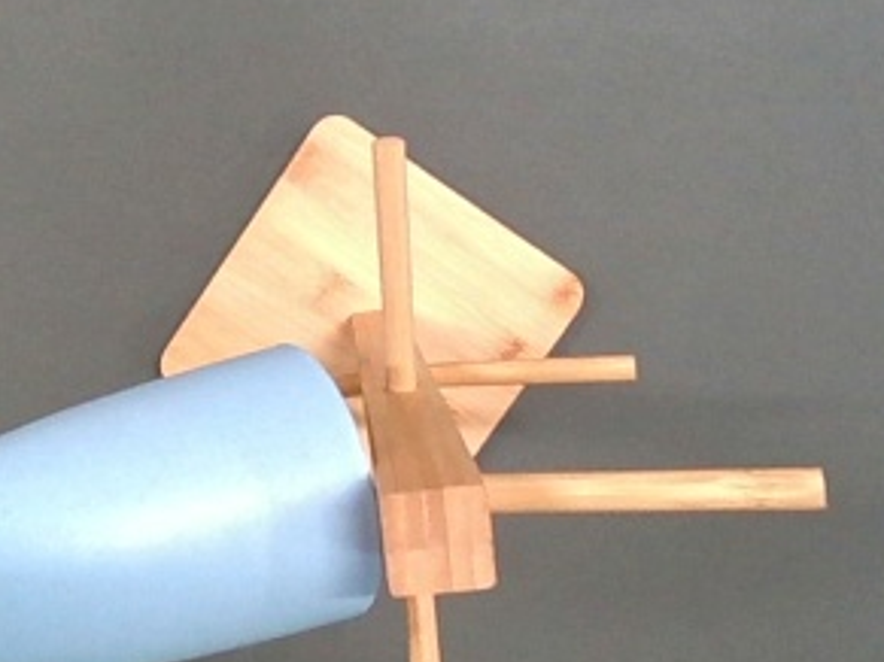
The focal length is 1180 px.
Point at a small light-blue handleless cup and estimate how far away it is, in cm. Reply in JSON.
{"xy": [180, 517], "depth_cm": 28.4}
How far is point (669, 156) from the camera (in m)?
0.586
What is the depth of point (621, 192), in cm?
58.9
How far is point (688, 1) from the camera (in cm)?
57.5
